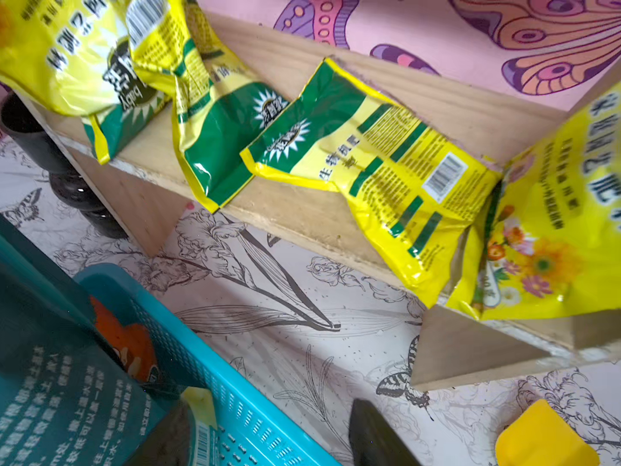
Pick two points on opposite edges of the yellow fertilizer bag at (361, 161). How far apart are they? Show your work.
Actual span ≈ 14.2 cm
Endpoints: (288, 106), (460, 237)
Apparent span = sqrt((460 - 288)^2 + (237 - 106)^2) = 216 px
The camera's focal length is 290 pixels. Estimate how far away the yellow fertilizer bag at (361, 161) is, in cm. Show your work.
Depth = focal length * actual span / apparent span = 290 * 14.2 / 216 = 19.1 cm
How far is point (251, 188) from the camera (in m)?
0.204
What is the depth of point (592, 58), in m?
0.337
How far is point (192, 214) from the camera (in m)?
0.454
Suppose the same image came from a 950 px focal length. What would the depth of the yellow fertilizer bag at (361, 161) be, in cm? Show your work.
Depth = focal length * actual span / apparent span = 950 * 14.2 / 216 = 62.5 cm
